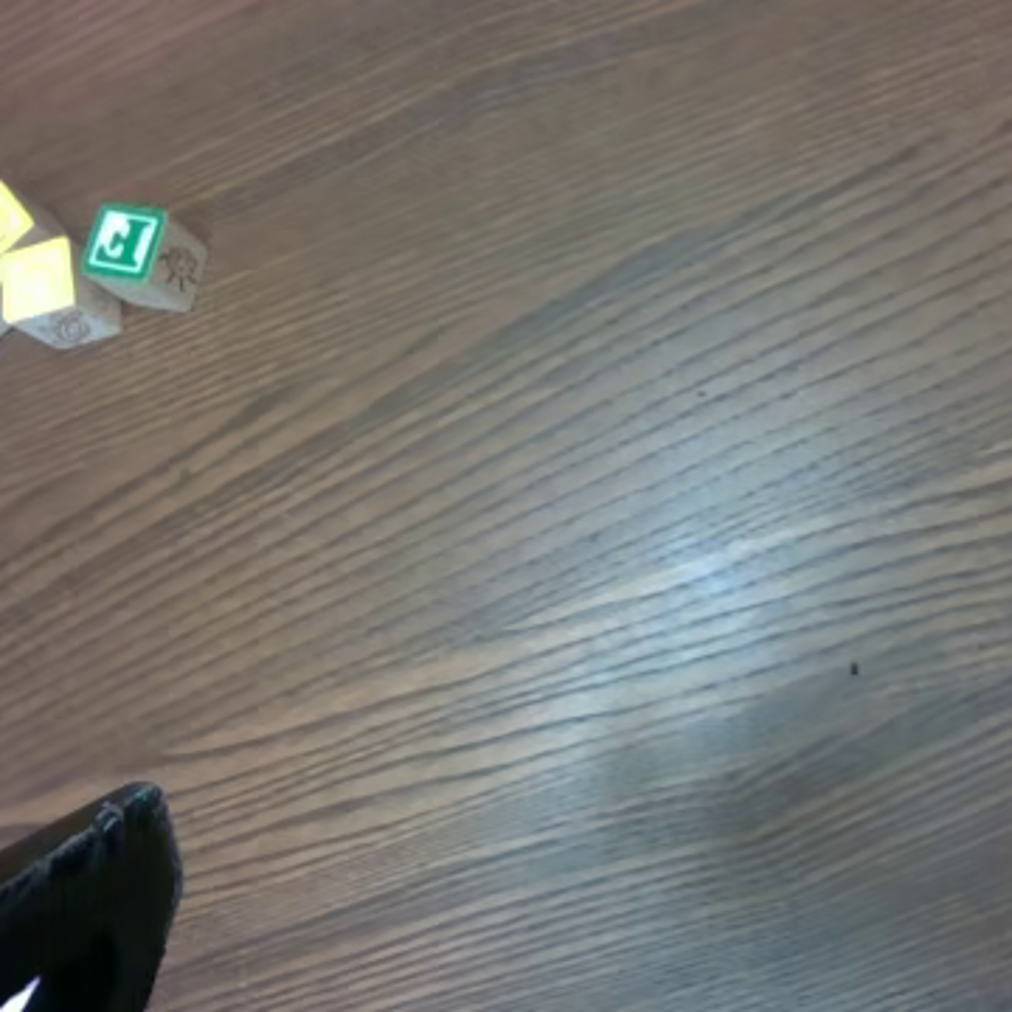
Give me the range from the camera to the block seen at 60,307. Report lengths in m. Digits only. 0.349
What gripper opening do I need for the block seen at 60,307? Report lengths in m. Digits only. 0.035
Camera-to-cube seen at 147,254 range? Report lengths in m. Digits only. 0.347
